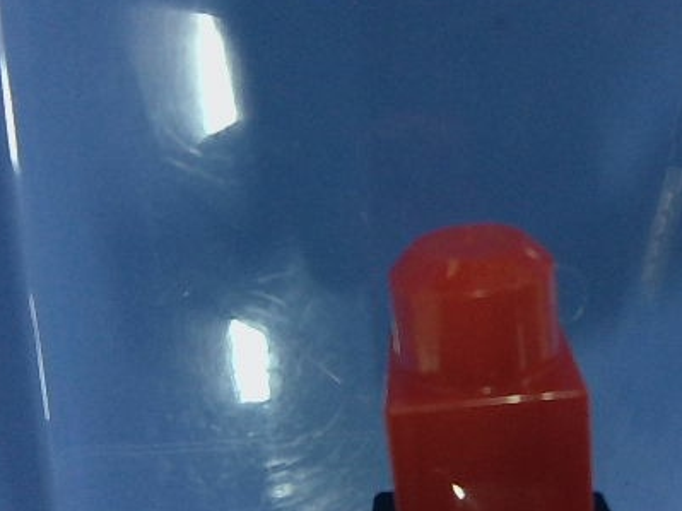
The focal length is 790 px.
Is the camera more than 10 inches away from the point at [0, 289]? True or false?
False

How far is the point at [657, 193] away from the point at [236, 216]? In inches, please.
It's about 3.4 inches.

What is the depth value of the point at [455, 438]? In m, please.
The camera is 0.117 metres from the point at [455, 438].

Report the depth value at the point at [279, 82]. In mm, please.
The depth is 148 millimetres.

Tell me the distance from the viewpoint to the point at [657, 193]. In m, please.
The camera is 0.161 metres from the point at [657, 193].

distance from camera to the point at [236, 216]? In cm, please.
Around 15.7 centimetres.

